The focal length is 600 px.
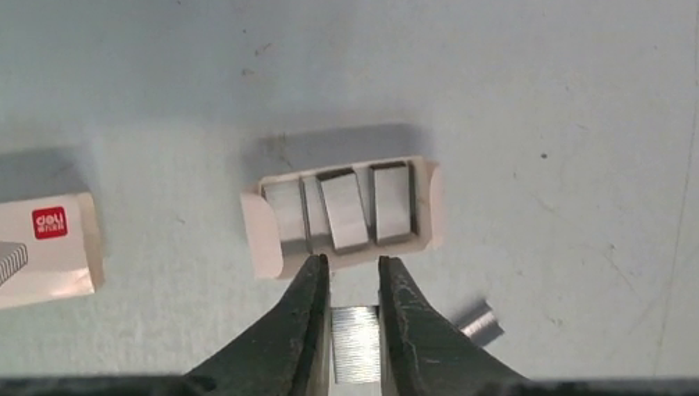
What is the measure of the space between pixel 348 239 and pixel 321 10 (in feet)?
0.248

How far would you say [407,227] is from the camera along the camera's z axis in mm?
211

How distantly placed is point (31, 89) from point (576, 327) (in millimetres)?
218

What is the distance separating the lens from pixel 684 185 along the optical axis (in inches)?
9.54

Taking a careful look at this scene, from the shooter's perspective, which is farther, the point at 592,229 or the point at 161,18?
the point at 592,229

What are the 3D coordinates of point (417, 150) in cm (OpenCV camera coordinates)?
(2.4, -1.6, 20.8)

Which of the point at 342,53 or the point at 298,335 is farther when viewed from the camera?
the point at 342,53

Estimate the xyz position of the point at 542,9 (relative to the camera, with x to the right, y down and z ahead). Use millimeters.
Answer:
(67, -66, 206)

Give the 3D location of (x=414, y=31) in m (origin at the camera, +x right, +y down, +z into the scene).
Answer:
(0.022, -0.055, 0.196)

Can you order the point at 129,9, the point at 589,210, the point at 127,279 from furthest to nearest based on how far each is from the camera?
1. the point at 589,210
2. the point at 127,279
3. the point at 129,9

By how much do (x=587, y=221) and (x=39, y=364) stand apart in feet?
0.669

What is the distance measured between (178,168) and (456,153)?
9.5cm

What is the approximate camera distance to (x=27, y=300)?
16.5cm

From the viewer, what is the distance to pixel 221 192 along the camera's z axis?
19.5 centimetres

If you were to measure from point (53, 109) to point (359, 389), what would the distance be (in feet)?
0.473

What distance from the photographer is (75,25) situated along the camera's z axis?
6.73 inches

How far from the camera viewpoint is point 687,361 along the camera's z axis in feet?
0.887

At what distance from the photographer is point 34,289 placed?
0.165 m

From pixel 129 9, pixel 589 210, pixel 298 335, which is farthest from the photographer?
pixel 589 210

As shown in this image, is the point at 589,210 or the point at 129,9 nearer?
the point at 129,9

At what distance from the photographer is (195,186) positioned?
0.192 m

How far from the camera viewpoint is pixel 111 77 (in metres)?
0.177

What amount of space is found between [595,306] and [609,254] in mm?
23
